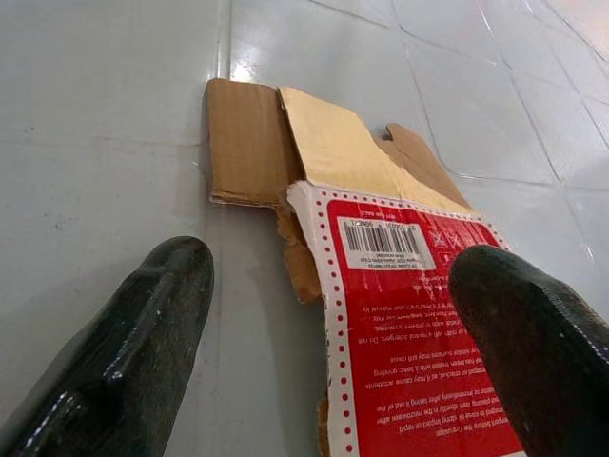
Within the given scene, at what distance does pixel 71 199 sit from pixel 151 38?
2.95 inches

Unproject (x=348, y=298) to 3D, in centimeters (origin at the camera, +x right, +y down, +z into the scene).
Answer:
(1.1, 1.9, 10.6)

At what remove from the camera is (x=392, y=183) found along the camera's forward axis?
15.1 centimetres

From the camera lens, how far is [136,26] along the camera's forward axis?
14.3cm

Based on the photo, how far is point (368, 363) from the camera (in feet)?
0.32

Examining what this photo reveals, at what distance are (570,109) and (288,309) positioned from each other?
11.56 inches

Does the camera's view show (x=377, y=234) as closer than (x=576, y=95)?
Yes

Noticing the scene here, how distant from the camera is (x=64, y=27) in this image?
0.412ft

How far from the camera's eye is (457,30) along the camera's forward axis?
0.26 m

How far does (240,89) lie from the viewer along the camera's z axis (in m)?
0.14

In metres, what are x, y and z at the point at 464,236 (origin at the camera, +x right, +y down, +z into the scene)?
(0.061, 0.003, 0.149)

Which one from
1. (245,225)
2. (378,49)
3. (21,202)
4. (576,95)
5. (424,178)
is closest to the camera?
(21,202)

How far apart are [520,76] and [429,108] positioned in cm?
12.4

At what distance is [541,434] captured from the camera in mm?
67

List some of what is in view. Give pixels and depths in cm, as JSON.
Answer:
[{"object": "red label", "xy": [409, 296], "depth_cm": 11.6}]

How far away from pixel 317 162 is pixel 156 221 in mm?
58

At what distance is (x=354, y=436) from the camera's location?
0.09m

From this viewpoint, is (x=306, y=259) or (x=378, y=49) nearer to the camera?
(x=306, y=259)
